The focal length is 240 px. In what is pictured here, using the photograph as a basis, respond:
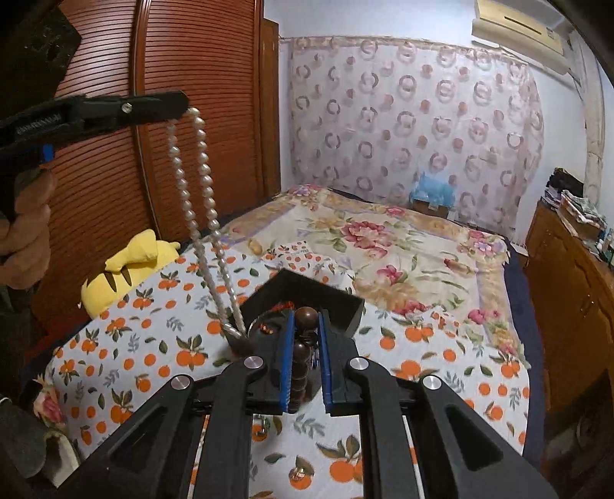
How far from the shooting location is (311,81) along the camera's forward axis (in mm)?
1713

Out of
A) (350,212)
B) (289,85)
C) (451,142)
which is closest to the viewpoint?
(350,212)

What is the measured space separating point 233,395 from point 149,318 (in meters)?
0.36

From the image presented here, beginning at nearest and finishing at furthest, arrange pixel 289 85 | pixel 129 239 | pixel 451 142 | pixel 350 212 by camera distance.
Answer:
pixel 129 239 < pixel 350 212 < pixel 451 142 < pixel 289 85

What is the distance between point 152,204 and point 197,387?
3.203 feet

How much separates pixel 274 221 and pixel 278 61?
1718 millimetres

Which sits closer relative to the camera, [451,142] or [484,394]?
[484,394]

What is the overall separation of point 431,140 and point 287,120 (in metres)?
1.35

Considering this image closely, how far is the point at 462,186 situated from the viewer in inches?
61.79

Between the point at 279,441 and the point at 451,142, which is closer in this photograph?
the point at 279,441

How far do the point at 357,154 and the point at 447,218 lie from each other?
95.7 cm

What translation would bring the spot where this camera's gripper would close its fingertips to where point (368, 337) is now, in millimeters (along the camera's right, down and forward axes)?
(84, 71, 173)

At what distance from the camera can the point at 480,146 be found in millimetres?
1324

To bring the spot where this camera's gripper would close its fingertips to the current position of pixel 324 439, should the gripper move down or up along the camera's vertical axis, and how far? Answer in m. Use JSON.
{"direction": "down", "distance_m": 0.152}

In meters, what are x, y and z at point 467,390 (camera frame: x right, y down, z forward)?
(0.207, 0.168, 0.214)

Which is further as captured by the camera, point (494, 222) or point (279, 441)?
point (494, 222)

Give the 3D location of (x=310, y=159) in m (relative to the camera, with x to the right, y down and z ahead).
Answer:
(0.042, -0.972, 2.164)

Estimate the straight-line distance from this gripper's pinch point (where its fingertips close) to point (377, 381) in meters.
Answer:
0.07

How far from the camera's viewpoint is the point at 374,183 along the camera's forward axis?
198.4cm

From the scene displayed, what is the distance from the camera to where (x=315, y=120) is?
192.0 centimetres

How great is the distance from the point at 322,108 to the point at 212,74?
1.29m

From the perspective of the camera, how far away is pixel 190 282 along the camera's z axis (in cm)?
40.1

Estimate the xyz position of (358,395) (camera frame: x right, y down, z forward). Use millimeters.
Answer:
(18, 46, 68)

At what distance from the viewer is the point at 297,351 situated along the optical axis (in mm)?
112

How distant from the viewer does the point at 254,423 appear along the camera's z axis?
208 millimetres

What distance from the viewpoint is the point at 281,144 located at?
7.055ft

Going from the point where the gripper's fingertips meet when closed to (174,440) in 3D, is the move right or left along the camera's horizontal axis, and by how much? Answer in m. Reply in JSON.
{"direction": "left", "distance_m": 0.036}
